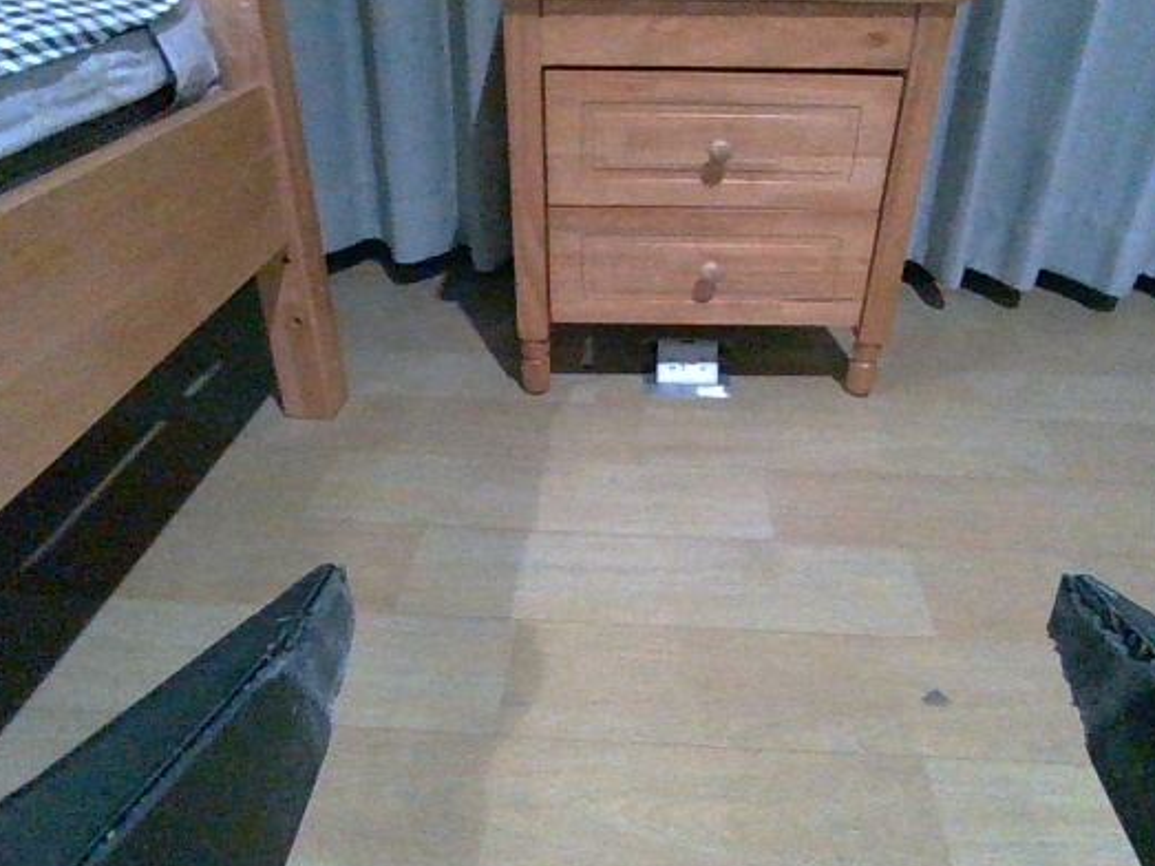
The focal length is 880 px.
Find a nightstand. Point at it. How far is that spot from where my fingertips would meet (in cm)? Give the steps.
Where the fingertips would meet: pixel (697, 604), depth: about 10.2 cm
Nightstand: pixel (721, 113), depth: about 91.2 cm
Ahead = object depth - fingertip depth = 91.2 - 10.2 = 81.0 cm
Right of the fingertips: about 9.6 cm
Down from the fingertips: about -33.8 cm
Straight-line distance = sqrt(ahead^2 + right^2 + down^2) = sqrt(81.0^2 + 9.6^2 + (-33.8)^2) = 88.3 cm
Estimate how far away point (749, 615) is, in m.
0.81
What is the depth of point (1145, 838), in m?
0.09
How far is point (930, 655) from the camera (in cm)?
76.9
